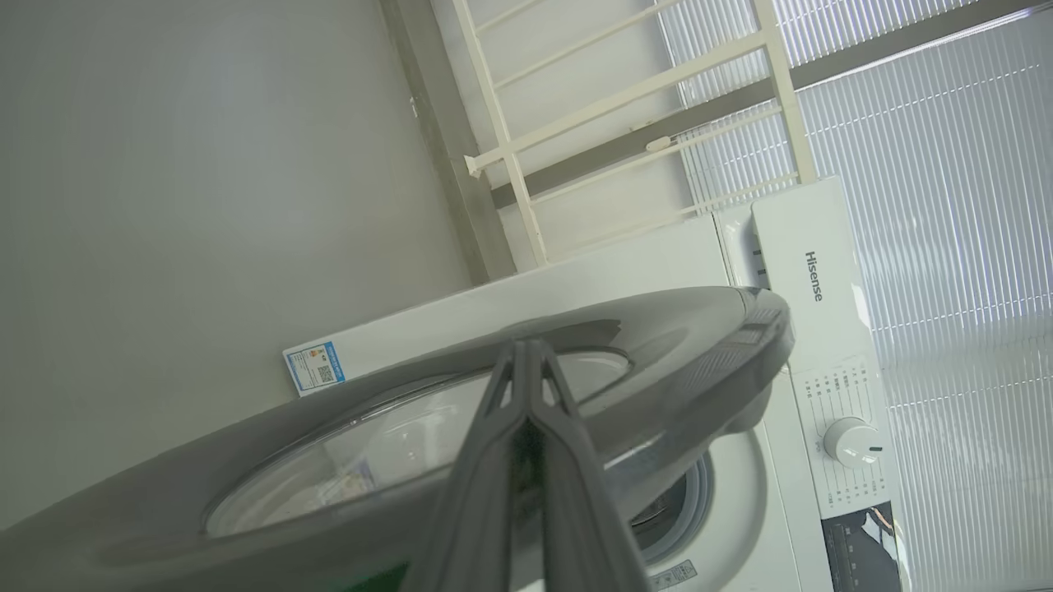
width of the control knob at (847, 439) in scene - 2.5 in.
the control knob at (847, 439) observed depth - 17.7 in.
